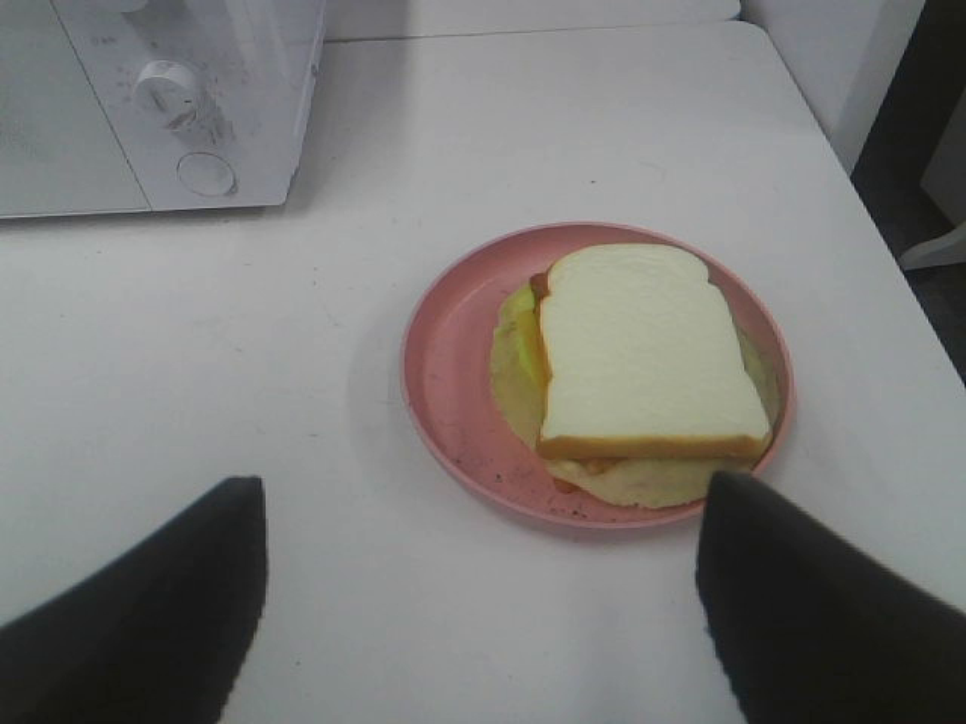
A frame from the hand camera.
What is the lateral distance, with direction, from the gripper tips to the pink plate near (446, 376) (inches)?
left by 0.6 inches
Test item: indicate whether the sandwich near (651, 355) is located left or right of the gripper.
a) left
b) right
b
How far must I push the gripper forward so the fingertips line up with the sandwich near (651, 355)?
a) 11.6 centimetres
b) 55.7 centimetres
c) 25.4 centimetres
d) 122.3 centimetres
c
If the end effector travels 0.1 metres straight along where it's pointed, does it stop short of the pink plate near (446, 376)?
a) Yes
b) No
a
